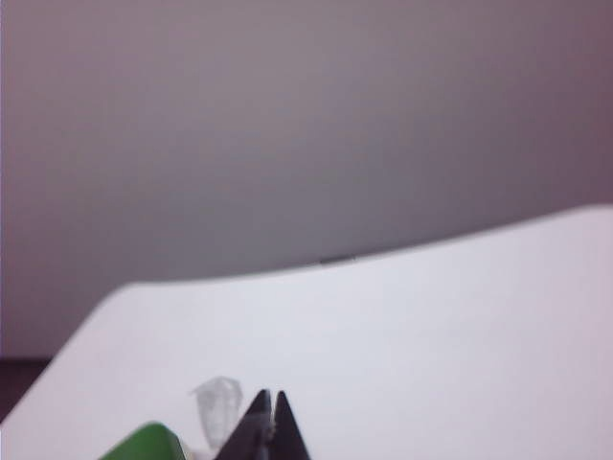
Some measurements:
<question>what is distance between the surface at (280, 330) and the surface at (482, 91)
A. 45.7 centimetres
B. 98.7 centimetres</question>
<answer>A</answer>
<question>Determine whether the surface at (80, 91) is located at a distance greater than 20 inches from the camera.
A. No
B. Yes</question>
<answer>B</answer>
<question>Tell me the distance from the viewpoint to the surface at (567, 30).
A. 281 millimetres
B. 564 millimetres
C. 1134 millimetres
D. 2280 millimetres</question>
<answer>B</answer>
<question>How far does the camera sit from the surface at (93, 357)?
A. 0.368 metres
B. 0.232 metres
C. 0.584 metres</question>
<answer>C</answer>
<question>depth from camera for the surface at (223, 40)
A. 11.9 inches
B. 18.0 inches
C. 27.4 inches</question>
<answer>C</answer>
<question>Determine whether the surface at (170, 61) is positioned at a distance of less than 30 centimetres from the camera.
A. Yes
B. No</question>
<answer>B</answer>
